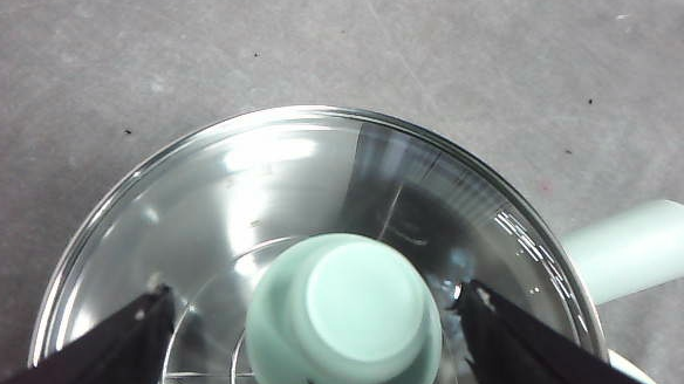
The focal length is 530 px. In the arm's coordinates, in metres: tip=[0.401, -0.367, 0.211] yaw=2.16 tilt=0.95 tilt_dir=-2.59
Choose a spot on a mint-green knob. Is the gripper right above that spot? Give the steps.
Mint-green knob: at (346, 329)
Where the gripper would land: (322, 299)
Gap right in the image ≈ 0.005 m
Gap up in the image ≈ -0.009 m
Image right, in the arm's axes = (cos(yaw), sin(yaw)) = (cos(2.16), sin(2.16)) = (-0.556, 0.831)
Image up, in the arm's axes = (-sin(yaw), cos(yaw)) = (-0.831, -0.556)
Move = gap right × image right + gap up × image up = 0.005 × (-0.556, 0.831) + (-0.009) × (-0.831, -0.556) = (0.005, 0.009) m
Goal = tip + move = (0.401, -0.367) + (0.005, 0.009) = (0.406, -0.358) m
Length of the move = √(0.005² + 0.009²) = 0.010 m
Lined up (within 0.02 m)? 0.010 < 0.02, so yes
